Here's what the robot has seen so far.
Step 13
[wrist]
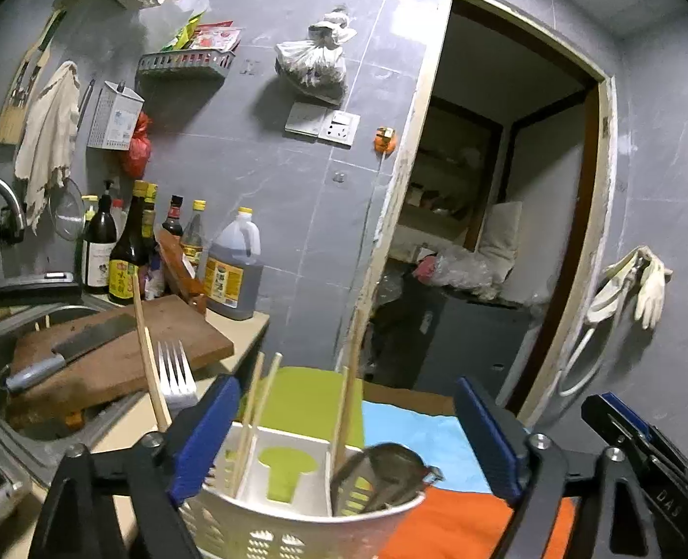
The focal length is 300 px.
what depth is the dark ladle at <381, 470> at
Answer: In camera coordinates, the dark ladle at <381, 470> has a depth of 17.9 cm.
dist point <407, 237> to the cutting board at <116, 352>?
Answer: The real-world distance between point <407, 237> and the cutting board at <116, 352> is approximately 190.5 cm.
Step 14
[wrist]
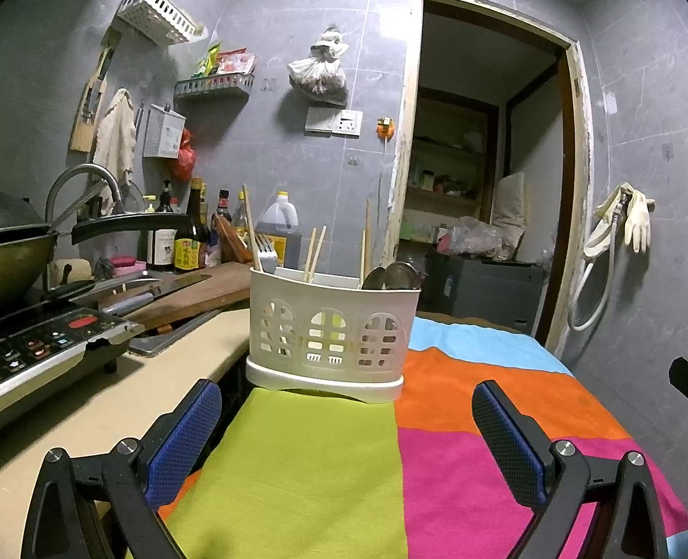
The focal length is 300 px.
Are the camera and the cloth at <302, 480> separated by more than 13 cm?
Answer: yes
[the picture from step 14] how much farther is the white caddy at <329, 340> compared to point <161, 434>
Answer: Measured from the camera, the white caddy at <329, 340> sits behind point <161, 434> by 23.3 cm.
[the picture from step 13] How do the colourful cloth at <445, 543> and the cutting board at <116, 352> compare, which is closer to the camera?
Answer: The nearer to the camera, of the colourful cloth at <445, 543> and the cutting board at <116, 352>, is the colourful cloth.
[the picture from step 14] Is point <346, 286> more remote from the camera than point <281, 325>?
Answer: yes
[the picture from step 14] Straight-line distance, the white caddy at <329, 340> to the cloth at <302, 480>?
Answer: The distance of the white caddy at <329, 340> from the cloth at <302, 480> is about 14.5 cm.
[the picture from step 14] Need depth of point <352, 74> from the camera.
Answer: The camera's distance to point <352, 74> comes out to 81.8 cm.
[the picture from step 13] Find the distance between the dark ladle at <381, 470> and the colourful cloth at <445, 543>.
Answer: Taking depth into account, the dark ladle at <381, 470> and the colourful cloth at <445, 543> are 16.8 cm apart.
